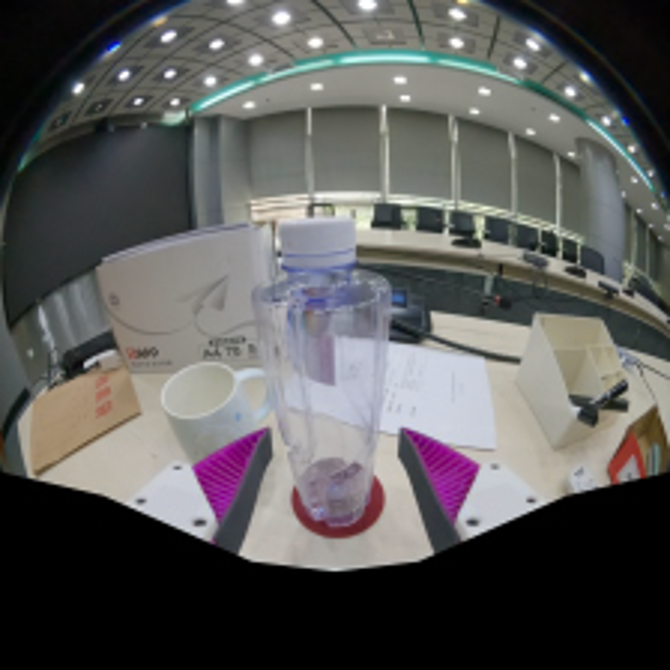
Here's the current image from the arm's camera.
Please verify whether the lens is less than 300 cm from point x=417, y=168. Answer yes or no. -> No.
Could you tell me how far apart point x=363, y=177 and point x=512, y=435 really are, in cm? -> 500.4 cm.
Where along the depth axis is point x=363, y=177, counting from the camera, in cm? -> 423.6 cm.
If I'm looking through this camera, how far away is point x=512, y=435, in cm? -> 26.4 cm.
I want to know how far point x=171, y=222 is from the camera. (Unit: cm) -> 333.4 cm.
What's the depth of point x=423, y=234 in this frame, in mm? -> 2021 mm.
